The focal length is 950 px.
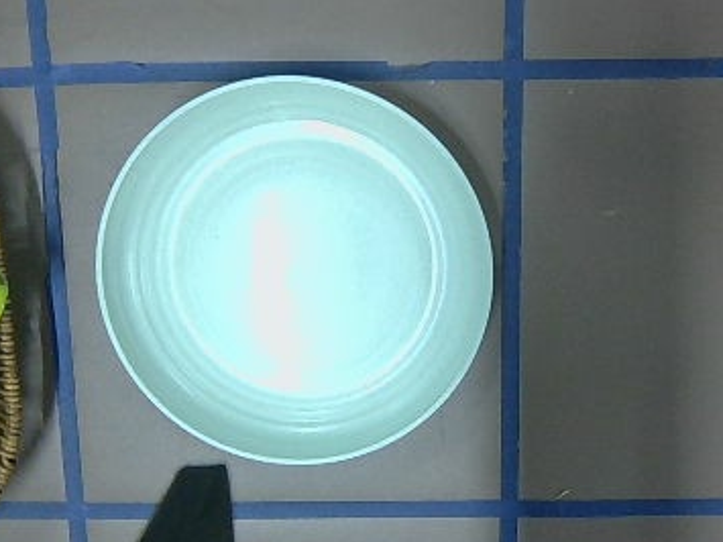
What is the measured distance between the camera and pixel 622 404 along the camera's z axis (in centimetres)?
50.5

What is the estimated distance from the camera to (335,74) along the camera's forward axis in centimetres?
48.5

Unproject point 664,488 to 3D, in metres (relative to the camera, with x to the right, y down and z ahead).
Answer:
(0.166, 0.119, 0.513)

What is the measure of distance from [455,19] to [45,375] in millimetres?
289

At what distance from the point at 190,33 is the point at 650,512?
1.160 feet

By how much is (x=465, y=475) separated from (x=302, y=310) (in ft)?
0.42

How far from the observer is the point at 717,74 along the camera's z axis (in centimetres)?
46.6

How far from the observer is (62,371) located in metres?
0.53

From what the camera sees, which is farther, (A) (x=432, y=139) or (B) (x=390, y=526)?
(B) (x=390, y=526)

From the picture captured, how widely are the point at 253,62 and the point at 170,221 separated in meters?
0.09

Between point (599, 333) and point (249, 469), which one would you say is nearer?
point (599, 333)

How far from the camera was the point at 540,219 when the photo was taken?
0.49 metres

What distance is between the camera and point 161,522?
0.13m

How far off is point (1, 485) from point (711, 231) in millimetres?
387

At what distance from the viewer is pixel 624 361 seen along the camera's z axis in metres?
0.50

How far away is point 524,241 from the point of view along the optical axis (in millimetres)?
492

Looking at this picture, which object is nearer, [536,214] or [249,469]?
[536,214]

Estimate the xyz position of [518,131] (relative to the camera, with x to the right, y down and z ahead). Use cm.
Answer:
(8.0, -7.1, 48.1)

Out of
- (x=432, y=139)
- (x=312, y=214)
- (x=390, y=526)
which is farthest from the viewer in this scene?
(x=390, y=526)

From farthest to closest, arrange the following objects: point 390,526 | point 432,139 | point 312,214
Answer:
point 390,526 > point 312,214 > point 432,139

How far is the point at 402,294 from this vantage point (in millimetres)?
497

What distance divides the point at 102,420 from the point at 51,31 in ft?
0.68

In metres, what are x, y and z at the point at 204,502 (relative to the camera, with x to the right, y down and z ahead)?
(-0.021, 0.032, 0.133)
